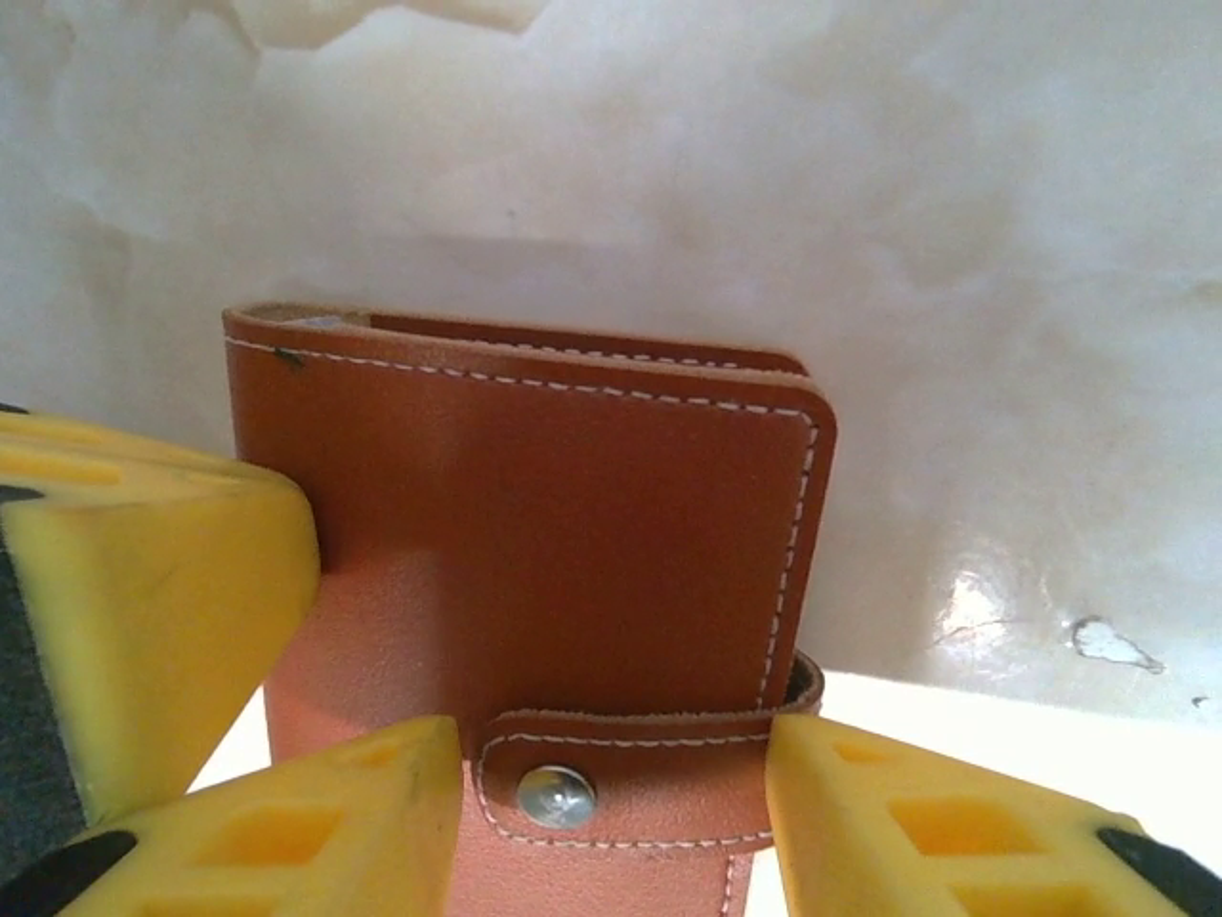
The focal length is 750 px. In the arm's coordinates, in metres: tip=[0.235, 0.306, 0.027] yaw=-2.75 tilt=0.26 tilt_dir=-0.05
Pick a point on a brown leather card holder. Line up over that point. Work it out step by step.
Brown leather card holder: pixel (566, 516)
Going straight down, the gripper lands at: (616, 750)
Offset right in the picture ≈ -0.005 m
Offset up in the picture ≈ 0.031 m
Picture right, in the arm's axes = (cos(yaw), sin(yaw)) = (cos(-2.75), sin(-2.75)) = (-0.924, -0.382)
Picture up, in the arm's axes = (-sin(yaw), cos(yaw)) = (0.382, -0.924)
Move = offset right * picture right + offset up * picture up = -0.005 * (-0.924, -0.382) + 0.031 * (0.382, -0.924) = (0.016, -0.027) m
New position = tip + move = (0.235, 0.306) + (0.016, -0.027) = (0.251, 0.279) m
Distance to move = sqrt(0.016^2 + (-0.027)^2) = 0.031 m
Already lined up (within 0.02 m)? 0.031 >= 0.02, so no
